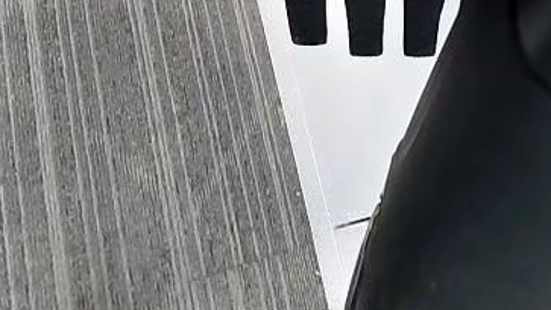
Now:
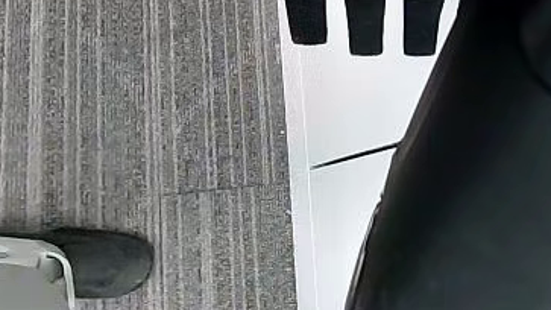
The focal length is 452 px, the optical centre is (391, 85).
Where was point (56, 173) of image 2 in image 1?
[84, 278]
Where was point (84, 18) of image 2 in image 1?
[88, 119]
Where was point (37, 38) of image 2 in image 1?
[46, 148]
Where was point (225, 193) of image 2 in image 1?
[252, 266]
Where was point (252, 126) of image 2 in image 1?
[268, 194]
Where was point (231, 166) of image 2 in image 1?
[254, 238]
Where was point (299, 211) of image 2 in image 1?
[329, 271]
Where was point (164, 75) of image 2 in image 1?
[175, 159]
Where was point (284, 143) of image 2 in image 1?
[302, 204]
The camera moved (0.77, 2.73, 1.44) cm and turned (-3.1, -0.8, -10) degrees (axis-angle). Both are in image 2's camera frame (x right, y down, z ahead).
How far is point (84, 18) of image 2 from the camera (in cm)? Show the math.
Same point in image 1: (88, 119)
Lens distortion: small
Without the rotation = (88, 119) rotated by (3.1, 0.8, 10) degrees = (98, 42)
Parallax in y = 42 - 18 = 24 px
Pixels from centre = 42 - 85 = -43 px
Depth = (focal length * move down - pixels from centre * move ahead) / parallax = (452 * 2.73 - (-43) * 1.44) / 24 = (1233.96 - (-61.92)) / 24 = 1295.88 / 24 = 54.0 cm
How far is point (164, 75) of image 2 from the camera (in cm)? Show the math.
Same point in image 1: (175, 159)
Lens distortion: small
Without the rotation = (175, 159) rotated by (3.1, 0.8, 10) degrees = (176, 96)
Parallax in y = 96 - 75 = 21 px
Pixels from centre = 96 - 85 = 11 px
Depth = (focal length * move down - pixels from centre * move ahead) / parallax = (452 * 2.73 - 11 * 1.44) / 21 = (1233.96 - 15.84) / 21 = 1218.12 / 21 = 58.0 cm
